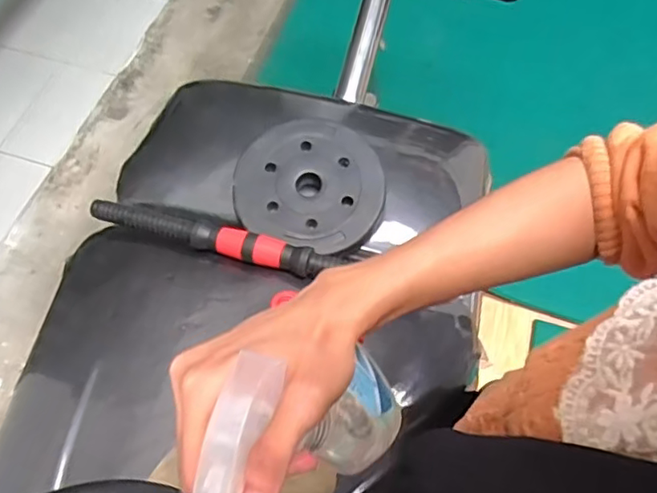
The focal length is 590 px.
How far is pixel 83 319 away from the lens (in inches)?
24.36

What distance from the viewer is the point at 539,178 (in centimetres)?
35.4

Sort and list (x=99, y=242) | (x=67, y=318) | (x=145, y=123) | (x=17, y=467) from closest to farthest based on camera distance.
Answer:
1. (x=17, y=467)
2. (x=67, y=318)
3. (x=99, y=242)
4. (x=145, y=123)

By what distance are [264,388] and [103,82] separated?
1862 mm

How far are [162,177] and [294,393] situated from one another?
564 millimetres

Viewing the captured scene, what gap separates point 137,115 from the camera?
1.484 meters

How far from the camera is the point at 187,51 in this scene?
5.314ft

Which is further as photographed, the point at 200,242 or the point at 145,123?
the point at 145,123

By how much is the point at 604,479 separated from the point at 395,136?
69.0 centimetres

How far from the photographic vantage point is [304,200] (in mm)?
678

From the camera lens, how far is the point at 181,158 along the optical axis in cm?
76.8

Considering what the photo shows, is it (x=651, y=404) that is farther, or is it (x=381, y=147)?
(x=381, y=147)

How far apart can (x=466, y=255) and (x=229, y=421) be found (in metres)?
0.154

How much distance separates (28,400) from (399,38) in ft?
3.855

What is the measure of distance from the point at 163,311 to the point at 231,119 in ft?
1.036

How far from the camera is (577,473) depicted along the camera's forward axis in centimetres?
18.9

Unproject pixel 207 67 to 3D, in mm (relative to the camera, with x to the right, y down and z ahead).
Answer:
(-330, -488, 1613)

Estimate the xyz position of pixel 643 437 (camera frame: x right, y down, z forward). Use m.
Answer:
(0.096, 0.058, 0.183)

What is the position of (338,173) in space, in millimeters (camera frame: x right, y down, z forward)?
(11, -85, 690)

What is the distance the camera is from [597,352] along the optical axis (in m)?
0.198

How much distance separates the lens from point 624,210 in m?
0.334

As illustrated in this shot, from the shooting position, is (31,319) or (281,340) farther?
(31,319)

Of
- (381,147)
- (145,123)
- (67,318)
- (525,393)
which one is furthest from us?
(145,123)
